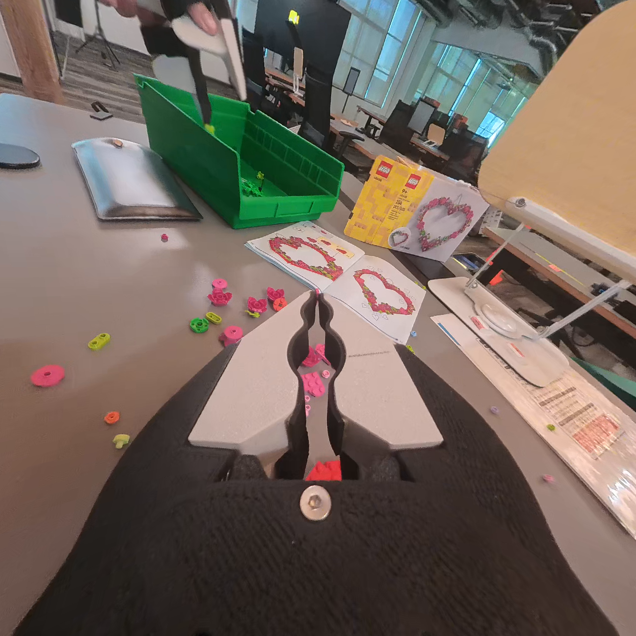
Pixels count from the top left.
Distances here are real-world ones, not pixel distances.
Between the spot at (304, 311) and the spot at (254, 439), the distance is 62mm.
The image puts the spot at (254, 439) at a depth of 65mm.
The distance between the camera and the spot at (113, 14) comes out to 4321mm.
